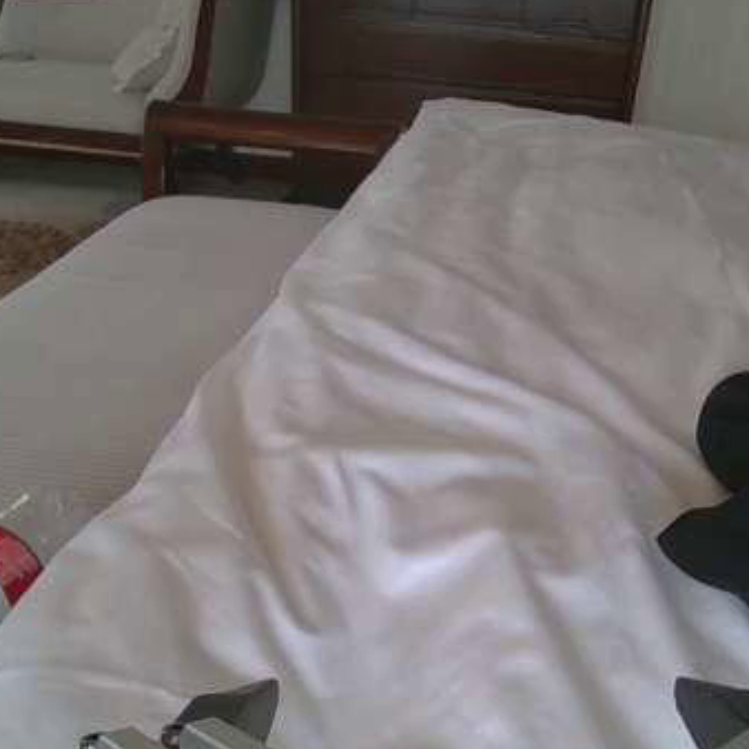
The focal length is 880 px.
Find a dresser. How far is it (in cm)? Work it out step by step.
Position in the image: (395, 29)
Endpoints: (295, 37), (645, 37)
Span in pixels = 645 - 295 = 350 px
Physical span: about 113.2 cm
Distance from the camera = focal length * physical span / span in pixels = 880 * 113.2 / 350 = 284.6 cm
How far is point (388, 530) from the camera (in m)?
0.451
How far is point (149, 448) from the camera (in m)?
0.834
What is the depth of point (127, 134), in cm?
278.9
